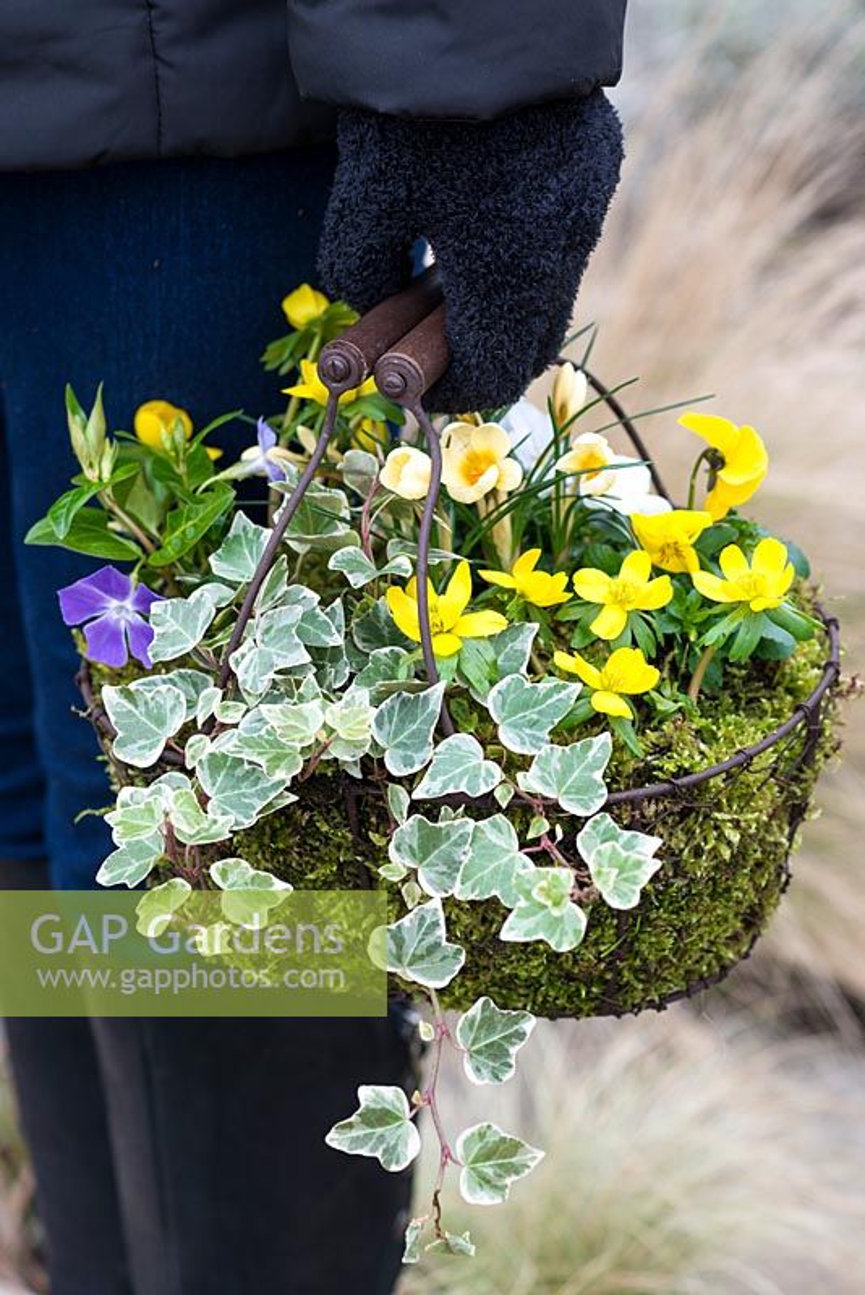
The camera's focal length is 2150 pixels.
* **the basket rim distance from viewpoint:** 0.735 metres
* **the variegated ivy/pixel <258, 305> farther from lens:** pixel <258, 305>
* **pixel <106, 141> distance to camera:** 0.814 metres
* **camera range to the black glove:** 0.777 metres
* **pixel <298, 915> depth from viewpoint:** 0.797 metres
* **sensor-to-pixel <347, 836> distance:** 0.773 metres
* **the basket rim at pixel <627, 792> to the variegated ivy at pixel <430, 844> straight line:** 0.070 metres
